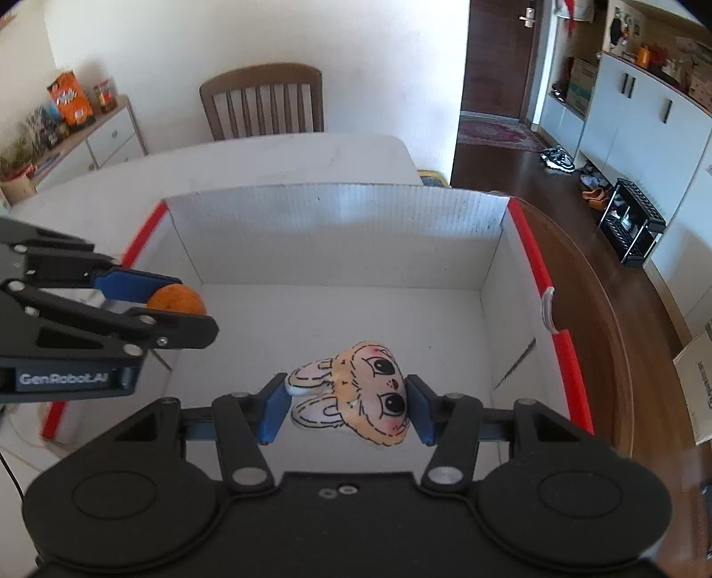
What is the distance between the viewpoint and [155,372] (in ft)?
0.748

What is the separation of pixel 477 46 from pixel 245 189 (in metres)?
2.859

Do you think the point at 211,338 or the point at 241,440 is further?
the point at 211,338

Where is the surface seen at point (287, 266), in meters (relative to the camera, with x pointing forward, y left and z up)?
(0.285, 0.053, 0.032)

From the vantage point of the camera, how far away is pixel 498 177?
1.805 m

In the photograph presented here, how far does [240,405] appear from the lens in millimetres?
93

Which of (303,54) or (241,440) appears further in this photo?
(303,54)

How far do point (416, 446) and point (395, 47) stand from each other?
1.164m

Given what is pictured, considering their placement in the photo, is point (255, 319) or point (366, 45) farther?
point (366, 45)

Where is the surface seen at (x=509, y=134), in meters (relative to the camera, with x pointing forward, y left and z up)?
(2.198, -1.294, 1.361)

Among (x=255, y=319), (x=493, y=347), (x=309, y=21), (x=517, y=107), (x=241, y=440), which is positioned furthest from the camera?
(x=517, y=107)

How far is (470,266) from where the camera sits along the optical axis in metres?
0.266

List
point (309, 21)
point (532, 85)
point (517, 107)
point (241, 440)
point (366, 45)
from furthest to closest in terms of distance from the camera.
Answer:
point (517, 107), point (532, 85), point (366, 45), point (309, 21), point (241, 440)

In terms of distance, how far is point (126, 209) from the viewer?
0.426 meters

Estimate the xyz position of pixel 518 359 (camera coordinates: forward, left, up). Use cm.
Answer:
(19.0, -10.8, -3.6)

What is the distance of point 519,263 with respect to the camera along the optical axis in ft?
0.636

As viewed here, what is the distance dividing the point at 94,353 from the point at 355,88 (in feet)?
3.933

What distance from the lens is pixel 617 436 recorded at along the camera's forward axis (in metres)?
0.171

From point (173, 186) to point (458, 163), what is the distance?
1.883m

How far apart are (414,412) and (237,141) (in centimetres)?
57.6

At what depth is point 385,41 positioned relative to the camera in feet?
2.773

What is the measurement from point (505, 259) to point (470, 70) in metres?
2.831

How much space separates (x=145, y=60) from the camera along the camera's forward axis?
806 mm
